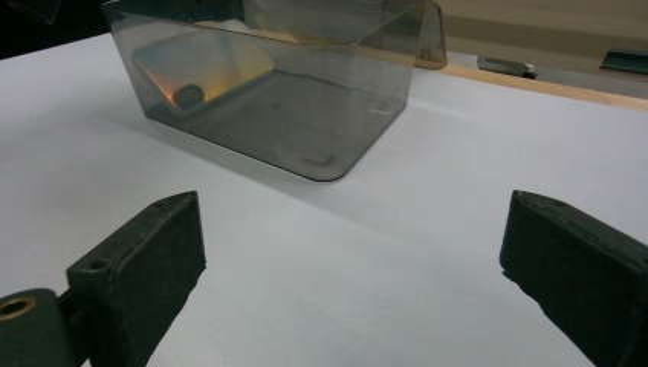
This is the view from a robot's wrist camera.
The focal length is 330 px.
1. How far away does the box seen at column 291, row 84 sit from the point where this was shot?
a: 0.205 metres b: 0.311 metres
a: 0.205 metres
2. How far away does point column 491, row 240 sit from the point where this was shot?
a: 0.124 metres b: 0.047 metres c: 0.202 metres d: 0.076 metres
c: 0.202 metres
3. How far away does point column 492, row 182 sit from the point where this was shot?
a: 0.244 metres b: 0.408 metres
a: 0.244 metres
